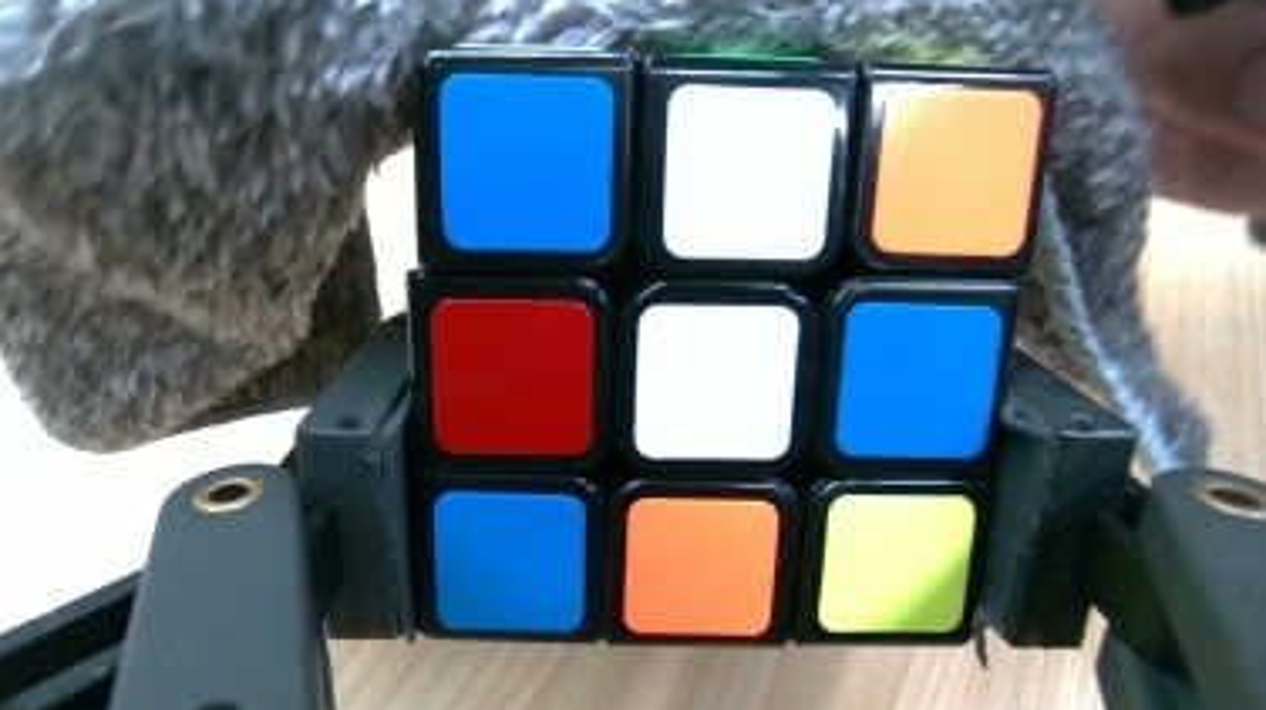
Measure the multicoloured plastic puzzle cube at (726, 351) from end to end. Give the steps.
Physical span ≈ 6.2 cm
Edges: (412, 339), (1004, 362)
Apparent span = sqrt((1004 - 412)^2 + (362 - 339)^2) = 592 px
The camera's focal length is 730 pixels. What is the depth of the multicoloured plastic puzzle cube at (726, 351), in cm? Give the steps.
Distance from the camera = focal length * physical span / apparent span = 730 * 6.2 / 592 = 7.6 cm
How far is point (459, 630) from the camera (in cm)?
8.4
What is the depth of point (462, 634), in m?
0.08
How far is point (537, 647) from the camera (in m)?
0.15
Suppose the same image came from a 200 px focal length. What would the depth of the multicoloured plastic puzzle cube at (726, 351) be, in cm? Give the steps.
Distance from the camera = focal length * physical span / apparent span = 200 * 6.2 / 592 = 2.1 cm
